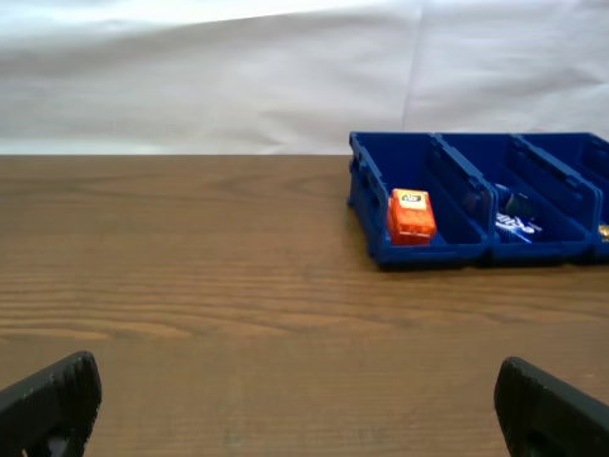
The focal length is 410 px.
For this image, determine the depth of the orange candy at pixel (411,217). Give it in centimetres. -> 38.4 centimetres
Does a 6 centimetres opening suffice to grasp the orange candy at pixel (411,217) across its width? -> yes
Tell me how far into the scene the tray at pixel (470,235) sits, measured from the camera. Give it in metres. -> 0.382 metres
